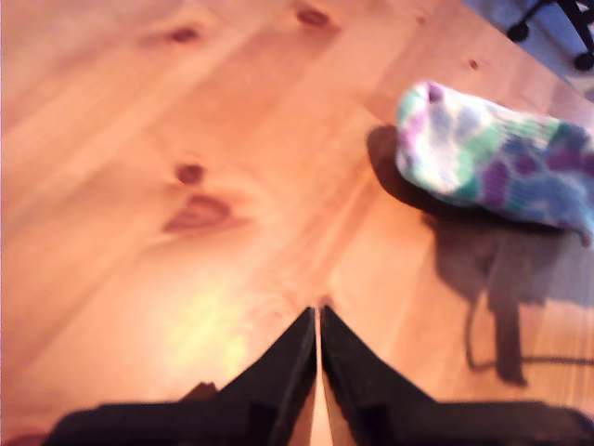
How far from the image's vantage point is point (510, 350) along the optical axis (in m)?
0.276

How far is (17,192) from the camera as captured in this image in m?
0.211

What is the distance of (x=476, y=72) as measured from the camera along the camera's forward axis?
384 millimetres

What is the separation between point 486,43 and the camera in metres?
0.409

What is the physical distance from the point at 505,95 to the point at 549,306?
0.641 feet

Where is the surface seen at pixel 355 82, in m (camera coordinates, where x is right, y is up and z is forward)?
(0.038, 0.116, 0.327)

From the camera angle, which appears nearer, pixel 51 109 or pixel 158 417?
pixel 158 417

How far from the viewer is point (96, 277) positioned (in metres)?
0.209

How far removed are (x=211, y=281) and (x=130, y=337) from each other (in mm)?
48

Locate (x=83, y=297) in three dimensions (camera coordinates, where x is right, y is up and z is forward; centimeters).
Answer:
(-10.8, -3.2, 20.3)

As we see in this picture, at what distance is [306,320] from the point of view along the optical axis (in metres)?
0.119

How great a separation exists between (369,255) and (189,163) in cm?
12.5

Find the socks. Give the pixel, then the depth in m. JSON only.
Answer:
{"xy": [492, 158], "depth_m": 0.288}

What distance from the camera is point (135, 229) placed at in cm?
22.4

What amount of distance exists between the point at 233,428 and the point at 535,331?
29.1 centimetres

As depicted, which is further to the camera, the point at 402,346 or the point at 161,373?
the point at 402,346

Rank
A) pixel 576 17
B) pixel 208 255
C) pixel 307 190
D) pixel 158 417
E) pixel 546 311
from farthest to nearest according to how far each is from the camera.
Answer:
pixel 576 17
pixel 546 311
pixel 307 190
pixel 208 255
pixel 158 417

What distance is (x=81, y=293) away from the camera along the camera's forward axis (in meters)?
0.204
